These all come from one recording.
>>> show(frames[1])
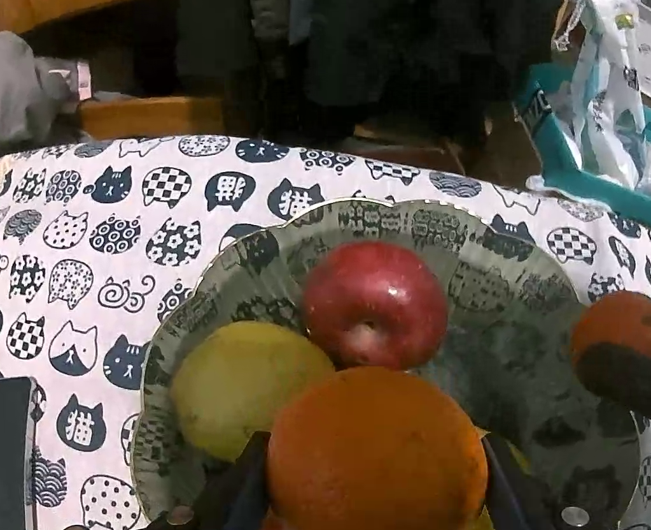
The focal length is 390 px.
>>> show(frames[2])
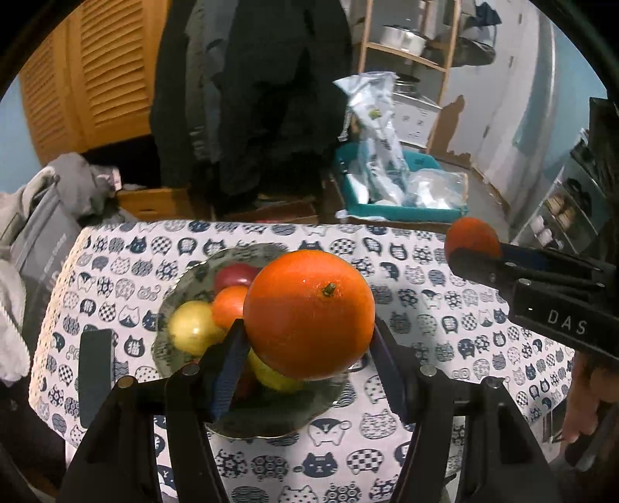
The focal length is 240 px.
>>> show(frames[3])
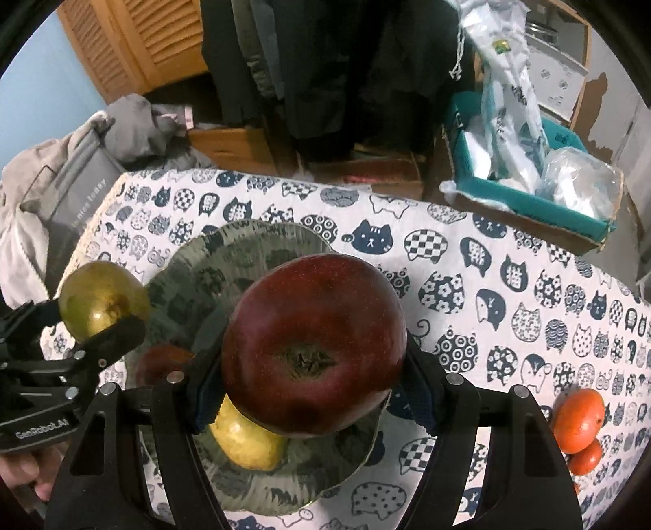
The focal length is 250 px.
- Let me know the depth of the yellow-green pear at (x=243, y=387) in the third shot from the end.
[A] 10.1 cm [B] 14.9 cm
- B
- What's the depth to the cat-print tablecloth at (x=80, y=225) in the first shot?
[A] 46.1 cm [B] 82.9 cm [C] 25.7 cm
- C
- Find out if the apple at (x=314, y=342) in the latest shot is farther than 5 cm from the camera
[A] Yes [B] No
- A
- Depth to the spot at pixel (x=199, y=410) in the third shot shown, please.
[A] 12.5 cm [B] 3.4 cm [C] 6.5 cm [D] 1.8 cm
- C
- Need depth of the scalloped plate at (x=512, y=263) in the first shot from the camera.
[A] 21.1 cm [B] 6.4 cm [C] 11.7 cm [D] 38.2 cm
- A
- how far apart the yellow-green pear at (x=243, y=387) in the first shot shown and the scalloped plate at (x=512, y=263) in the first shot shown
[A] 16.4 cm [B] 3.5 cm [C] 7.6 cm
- A
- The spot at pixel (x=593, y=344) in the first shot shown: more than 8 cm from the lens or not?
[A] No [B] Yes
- B
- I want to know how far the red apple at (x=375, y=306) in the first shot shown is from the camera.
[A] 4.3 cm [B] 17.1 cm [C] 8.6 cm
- B
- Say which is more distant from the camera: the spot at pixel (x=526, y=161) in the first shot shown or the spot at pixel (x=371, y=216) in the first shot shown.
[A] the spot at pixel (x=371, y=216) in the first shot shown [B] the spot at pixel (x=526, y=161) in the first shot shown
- B
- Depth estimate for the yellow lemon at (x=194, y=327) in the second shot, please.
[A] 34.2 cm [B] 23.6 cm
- B
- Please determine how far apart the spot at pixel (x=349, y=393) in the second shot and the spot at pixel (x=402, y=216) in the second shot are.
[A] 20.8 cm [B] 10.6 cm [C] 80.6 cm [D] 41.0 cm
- D
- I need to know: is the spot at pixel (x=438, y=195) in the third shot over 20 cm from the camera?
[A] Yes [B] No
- A
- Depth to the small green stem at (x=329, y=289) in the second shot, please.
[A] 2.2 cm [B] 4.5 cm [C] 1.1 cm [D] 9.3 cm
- D
